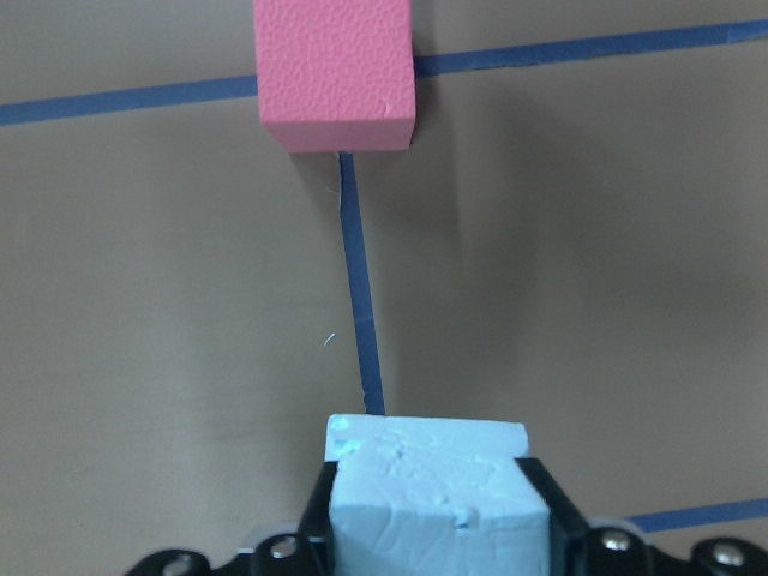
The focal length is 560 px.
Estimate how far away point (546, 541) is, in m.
0.123
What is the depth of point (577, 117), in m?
0.274
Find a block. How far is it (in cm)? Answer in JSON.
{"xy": [334, 59], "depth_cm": 23.1}
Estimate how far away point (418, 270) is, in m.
0.284
